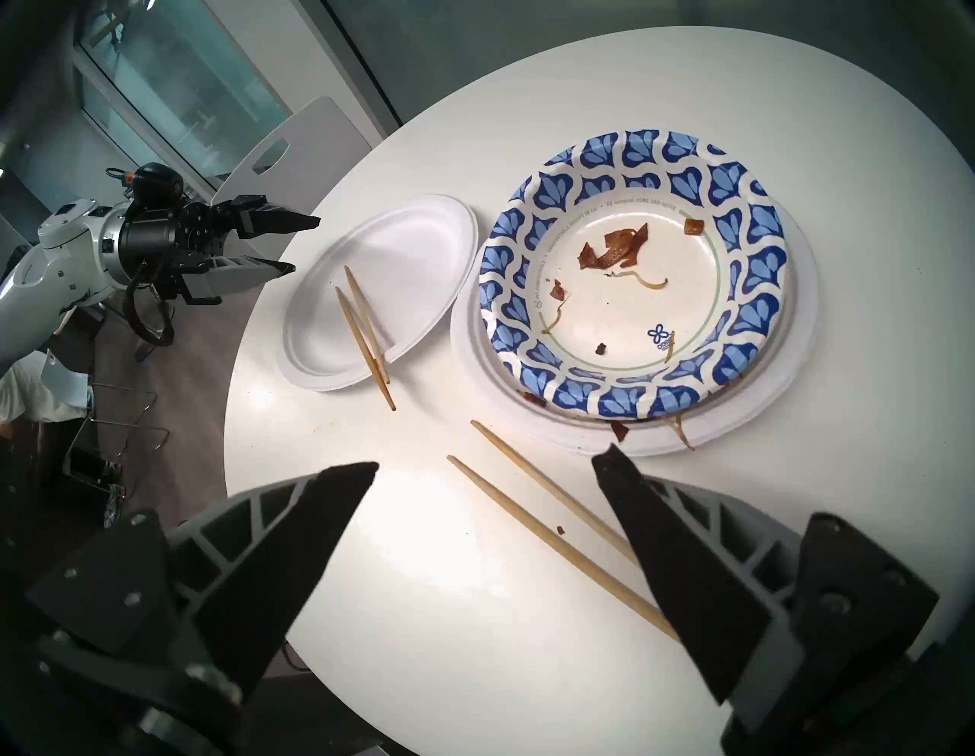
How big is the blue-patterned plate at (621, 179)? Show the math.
Real size ≈ 17.6 cm
Edge pixels: (498, 354), (766, 195)
Apparent size = √((766 − 498)² + (354 − 195)²) = 312 px
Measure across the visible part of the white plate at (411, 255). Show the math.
Real size ≈ 25.3 cm
Edge pixels: (279, 366), (475, 218)
Apparent size = √((475 − 279)² + (366 − 218)²) = 246 px
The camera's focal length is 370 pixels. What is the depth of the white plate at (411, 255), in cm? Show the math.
Depth = focal length × real size / apparent size = 370 × 25.3 / 246 = 38.1 cm
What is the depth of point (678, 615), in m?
0.07
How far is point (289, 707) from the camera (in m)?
0.31
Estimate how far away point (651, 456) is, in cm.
20.9
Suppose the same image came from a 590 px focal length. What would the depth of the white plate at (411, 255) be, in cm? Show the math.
Depth = focal length × real size / apparent size = 590 × 25.3 / 246 = 60.7 cm
